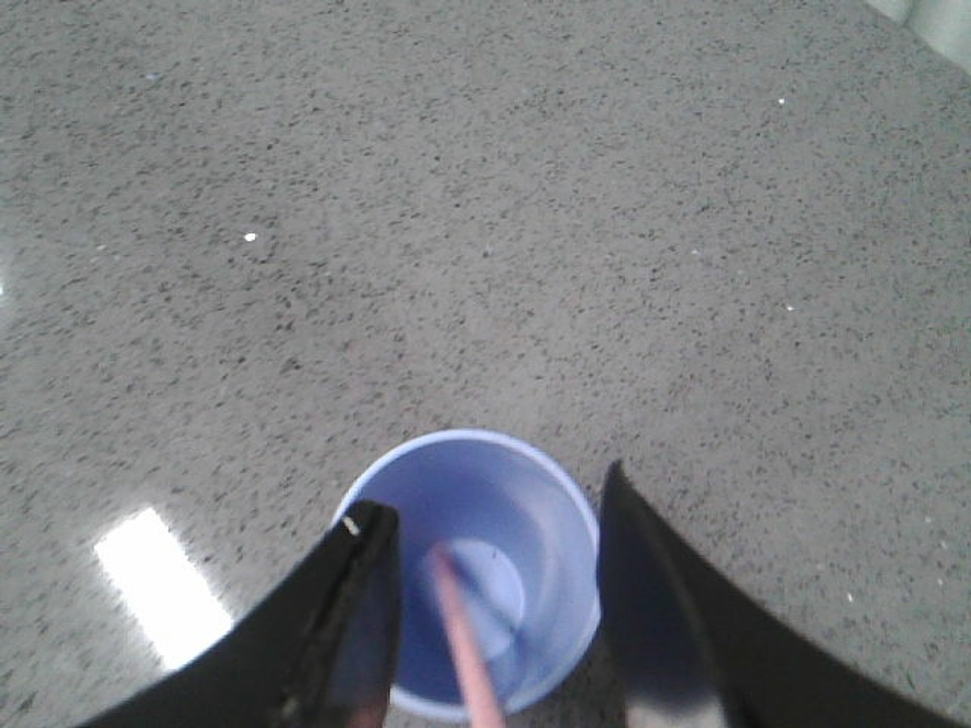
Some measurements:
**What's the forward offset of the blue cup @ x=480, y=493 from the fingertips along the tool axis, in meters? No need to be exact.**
That'd be 0.13 m.

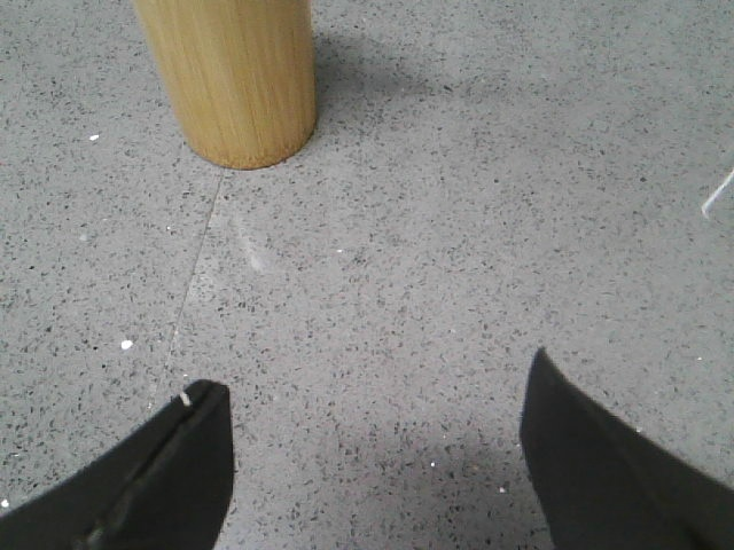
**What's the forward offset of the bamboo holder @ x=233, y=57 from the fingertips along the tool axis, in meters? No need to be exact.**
That'd be 0.17 m.

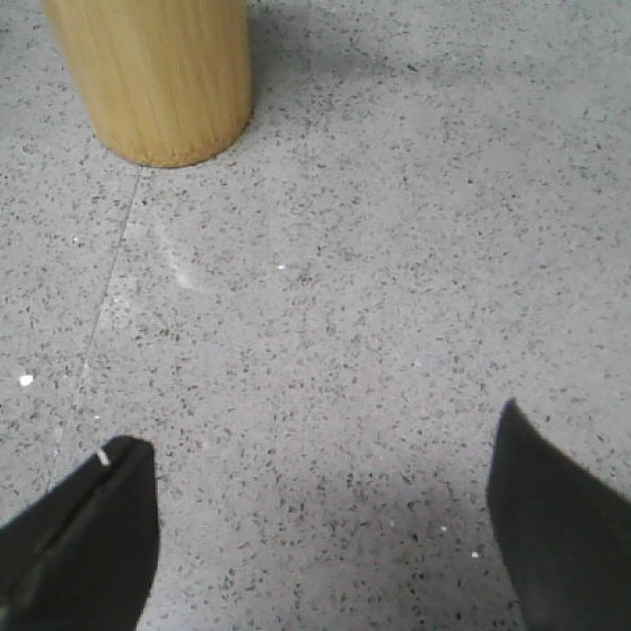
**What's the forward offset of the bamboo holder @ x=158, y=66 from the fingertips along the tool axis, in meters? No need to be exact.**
That'd be 0.17 m.

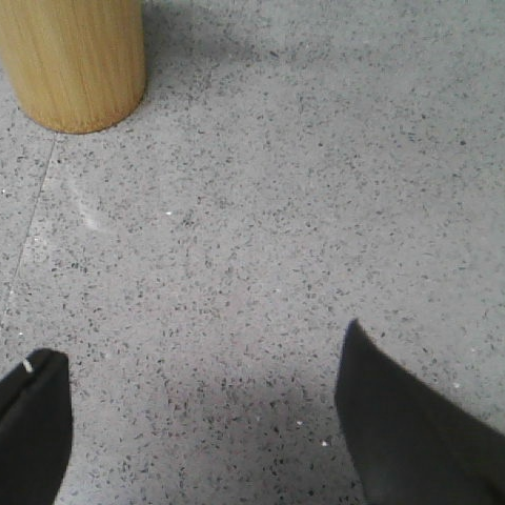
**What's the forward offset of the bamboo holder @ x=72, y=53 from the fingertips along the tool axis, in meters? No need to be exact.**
That'd be 0.17 m.

